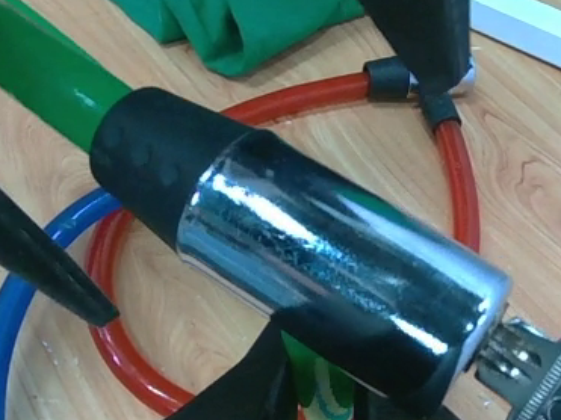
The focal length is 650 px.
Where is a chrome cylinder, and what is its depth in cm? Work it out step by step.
Position in the image: (362, 280)
Opposite edges: (199, 181), (474, 353)
Size in pixels = sqrt((474 - 199)^2 + (353 - 181)^2) = 324 px
True size: about 4.0 cm
Distance from the camera = focal length * true size / size in pixels = 650 * 4.0 / 324 = 8.0 cm
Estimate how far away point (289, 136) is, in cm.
34.7
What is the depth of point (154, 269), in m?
0.292
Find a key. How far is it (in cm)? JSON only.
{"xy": [558, 378], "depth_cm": 7.9}
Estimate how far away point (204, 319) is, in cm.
28.0
